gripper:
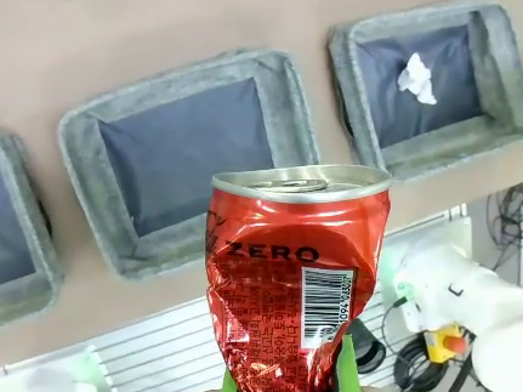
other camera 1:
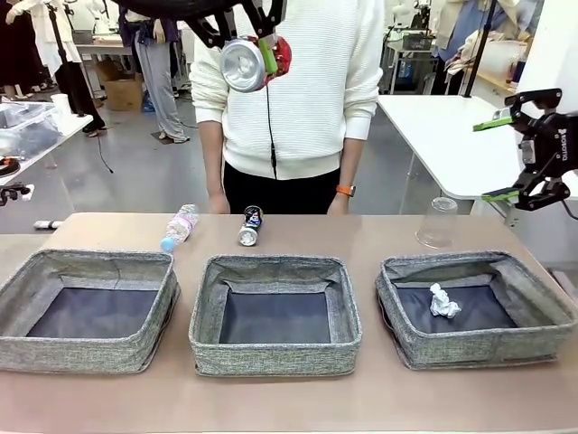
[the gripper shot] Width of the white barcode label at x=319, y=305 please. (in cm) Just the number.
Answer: 1.3
